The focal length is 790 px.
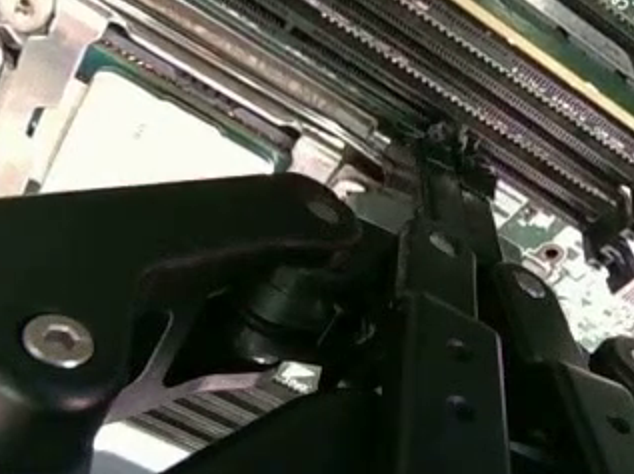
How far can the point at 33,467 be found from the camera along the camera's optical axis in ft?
0.24

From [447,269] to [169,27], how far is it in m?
0.07

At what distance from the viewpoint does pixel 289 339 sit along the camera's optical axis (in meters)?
0.11

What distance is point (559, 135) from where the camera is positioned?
0.470ft

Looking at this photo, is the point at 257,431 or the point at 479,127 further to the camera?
the point at 479,127

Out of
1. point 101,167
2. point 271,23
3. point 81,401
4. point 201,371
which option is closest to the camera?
point 81,401

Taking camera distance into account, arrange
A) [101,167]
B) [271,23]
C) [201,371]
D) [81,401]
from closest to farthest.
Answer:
[81,401] < [201,371] < [271,23] < [101,167]

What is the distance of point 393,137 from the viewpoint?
0.15 meters

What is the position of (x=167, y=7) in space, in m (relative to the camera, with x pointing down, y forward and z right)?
(-0.041, 0.143, -0.026)

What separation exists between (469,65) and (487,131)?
0.049 feet

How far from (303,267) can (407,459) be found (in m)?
0.04

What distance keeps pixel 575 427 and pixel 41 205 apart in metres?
0.06

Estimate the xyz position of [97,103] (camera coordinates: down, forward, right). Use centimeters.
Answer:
(-2.5, 15.3, -4.1)

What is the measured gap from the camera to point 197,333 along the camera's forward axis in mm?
108

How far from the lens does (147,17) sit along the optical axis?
0.471ft

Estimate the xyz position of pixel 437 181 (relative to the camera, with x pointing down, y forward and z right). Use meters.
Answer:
(-0.010, 0.141, 0.022)

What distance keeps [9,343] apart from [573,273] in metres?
0.13

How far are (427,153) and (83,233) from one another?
7.8 cm

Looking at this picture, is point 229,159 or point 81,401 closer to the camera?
point 81,401

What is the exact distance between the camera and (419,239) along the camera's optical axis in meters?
0.12

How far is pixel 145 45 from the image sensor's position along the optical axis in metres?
0.15

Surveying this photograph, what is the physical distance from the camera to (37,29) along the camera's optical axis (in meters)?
0.15
